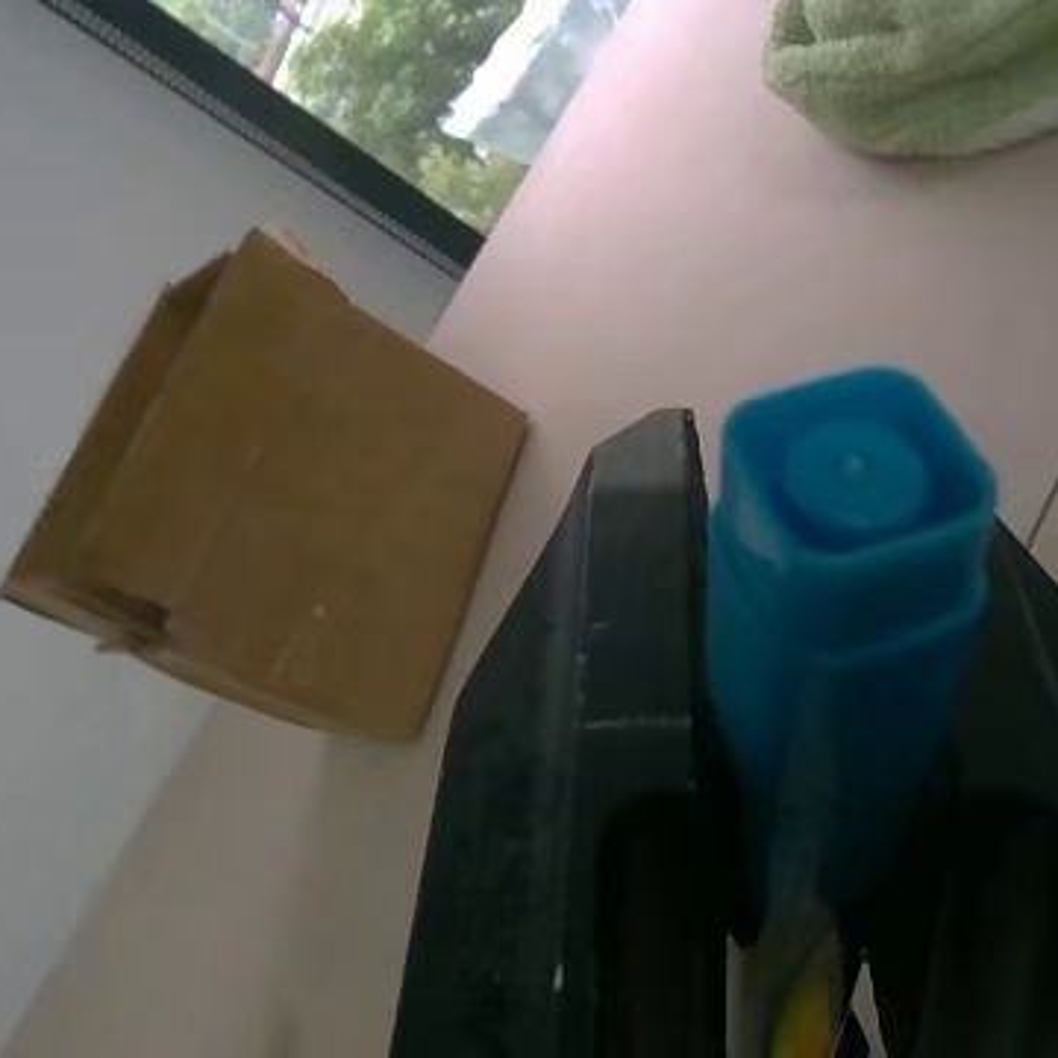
Prompt: The blue pen — real length?
Response: My estimate is 3.0 cm.

Prompt: gripper aperture needed for the blue pen?
Response: Roughly 1.3 cm.

